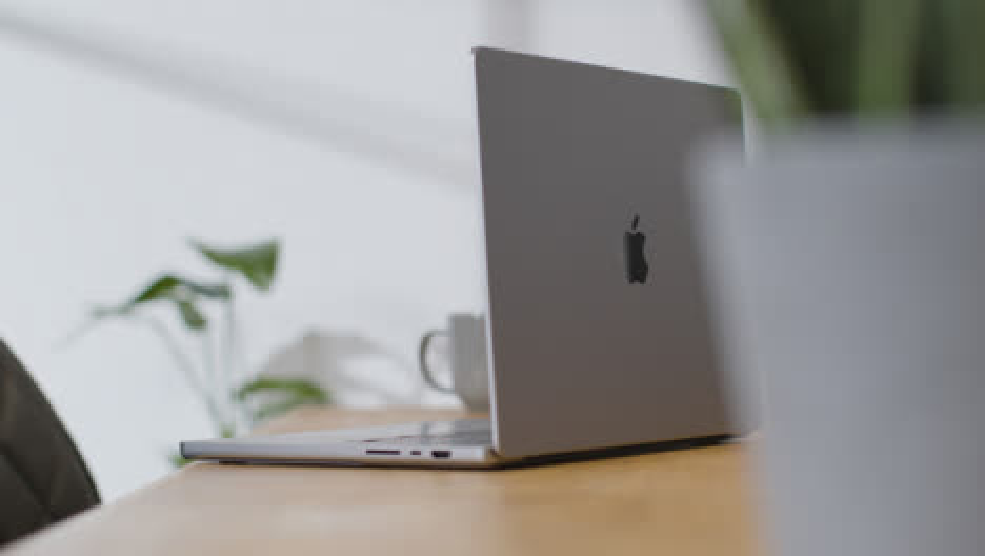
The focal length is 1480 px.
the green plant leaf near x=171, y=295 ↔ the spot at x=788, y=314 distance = 49.8 in
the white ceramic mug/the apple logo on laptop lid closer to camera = the apple logo on laptop lid
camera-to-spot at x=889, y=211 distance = 23.0 in
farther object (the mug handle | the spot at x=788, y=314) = the mug handle
